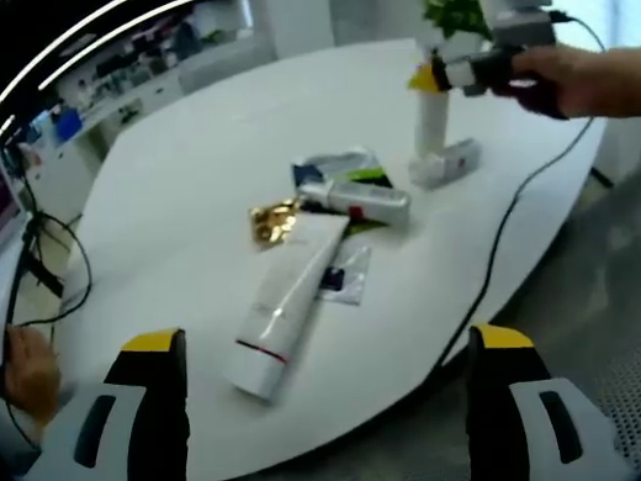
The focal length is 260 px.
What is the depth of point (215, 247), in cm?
29.2
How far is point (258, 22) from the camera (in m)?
2.25
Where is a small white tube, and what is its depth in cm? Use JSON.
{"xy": [273, 326], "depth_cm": 18.6}
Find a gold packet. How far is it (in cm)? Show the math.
Location: (273, 221)
Opposite edges: (252, 230), (295, 219)
Span in pixels = √((295 - 252)² + (230 - 219)²) = 44 px
Physical span ≈ 5.2 cm
Depth = focal length × physical span / span in pixels = 260 × 5.2 / 44 = 30.7 cm
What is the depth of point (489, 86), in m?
0.19
